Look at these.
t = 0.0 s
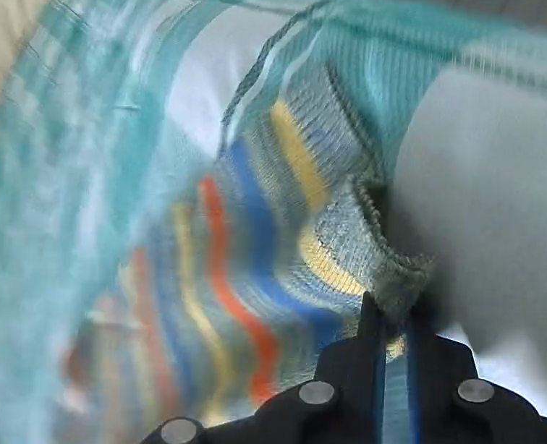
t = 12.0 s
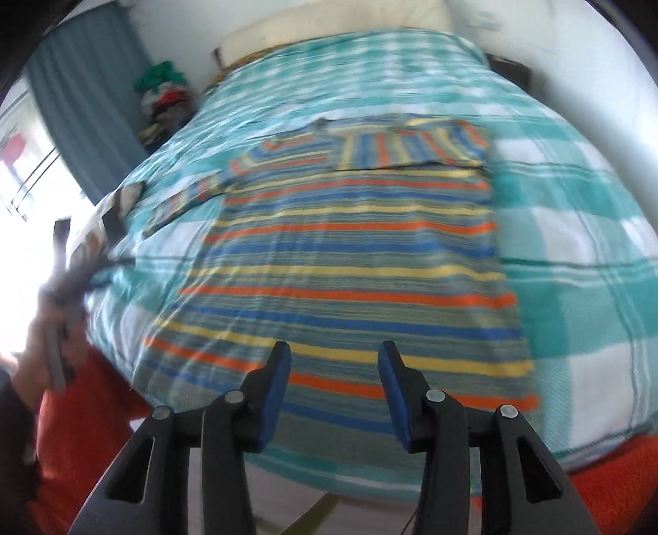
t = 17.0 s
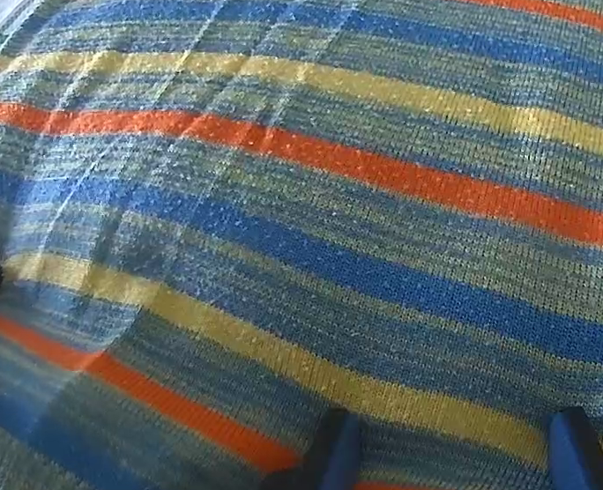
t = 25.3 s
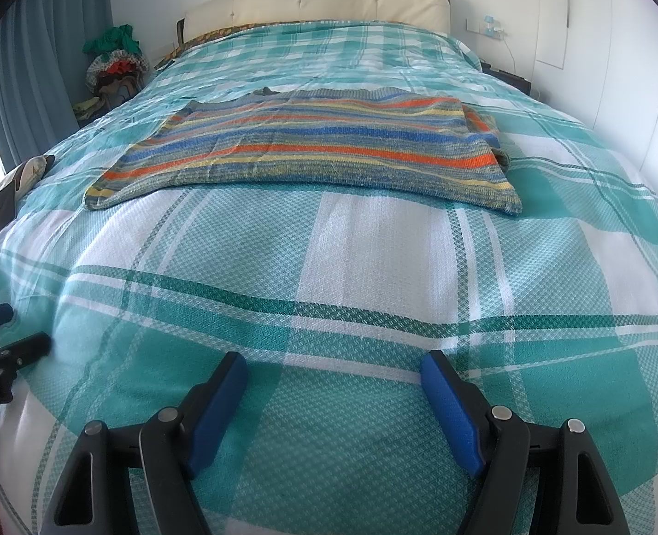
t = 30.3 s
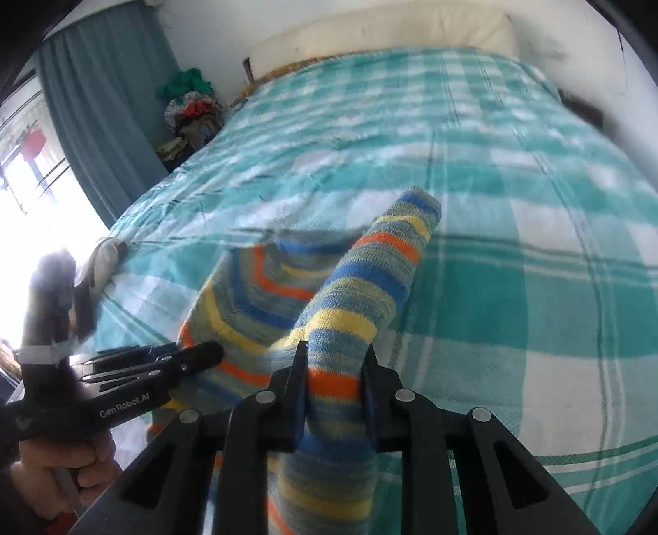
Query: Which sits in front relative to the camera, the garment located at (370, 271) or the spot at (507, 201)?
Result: The garment located at (370, 271) is the nearer one.
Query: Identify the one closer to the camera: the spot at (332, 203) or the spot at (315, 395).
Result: The closer one is the spot at (315, 395).
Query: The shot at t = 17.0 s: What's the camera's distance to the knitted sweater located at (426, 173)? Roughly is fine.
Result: The depth is 12cm.
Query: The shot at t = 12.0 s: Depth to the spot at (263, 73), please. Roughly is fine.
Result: Estimated at 108cm.
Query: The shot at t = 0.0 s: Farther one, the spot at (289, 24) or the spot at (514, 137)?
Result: That would be the spot at (289, 24).
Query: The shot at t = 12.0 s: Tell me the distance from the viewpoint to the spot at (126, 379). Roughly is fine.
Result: Maybe 23cm.
